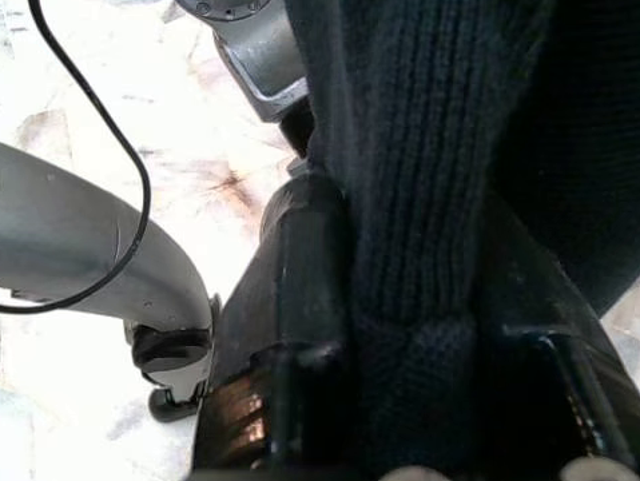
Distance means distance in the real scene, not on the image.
From the spot at pixel [75, 226], how far is the spot at pixel [19, 337]? 75.2 centimetres.
In this picture, how far from the camera is the spot at pixel [90, 217]? 37.0 centimetres.
What's the distance to the spot at pixel [46, 198] from the camera position? 34.5 centimetres.
How far from the camera would you say the spot at pixel [612, 96] is? 7.3 centimetres.
Give me the range from the camera to the spot at pixel [19, 337]. 98.5 centimetres.
Guess how far the spot at pixel [380, 376] is from the lens. 5.9 centimetres.
